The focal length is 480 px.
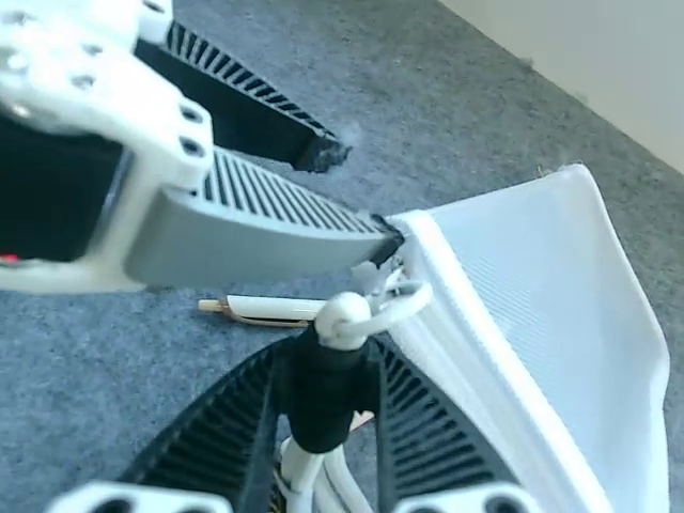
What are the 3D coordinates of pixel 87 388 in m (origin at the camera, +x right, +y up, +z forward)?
(-0.113, -0.055, 0.204)

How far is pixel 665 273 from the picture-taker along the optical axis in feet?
1.106

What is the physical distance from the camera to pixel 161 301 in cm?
23.5

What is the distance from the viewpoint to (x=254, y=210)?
0.326 ft

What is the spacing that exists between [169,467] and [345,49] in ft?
1.315

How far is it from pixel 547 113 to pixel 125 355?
0.390 metres

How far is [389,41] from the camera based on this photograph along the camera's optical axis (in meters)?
0.444

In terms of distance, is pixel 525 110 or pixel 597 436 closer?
pixel 597 436

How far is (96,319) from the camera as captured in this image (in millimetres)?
223

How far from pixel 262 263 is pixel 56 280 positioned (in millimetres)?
42

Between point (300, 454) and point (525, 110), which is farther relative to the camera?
point (525, 110)

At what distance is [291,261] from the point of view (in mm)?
108

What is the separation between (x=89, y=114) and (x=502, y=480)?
0.091 m

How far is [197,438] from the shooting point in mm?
87

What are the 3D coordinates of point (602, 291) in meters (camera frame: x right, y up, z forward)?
(0.155, -0.021, 0.303)

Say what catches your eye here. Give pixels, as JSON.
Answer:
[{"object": "pouch", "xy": [534, 310]}]

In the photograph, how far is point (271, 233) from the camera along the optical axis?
9.9 centimetres
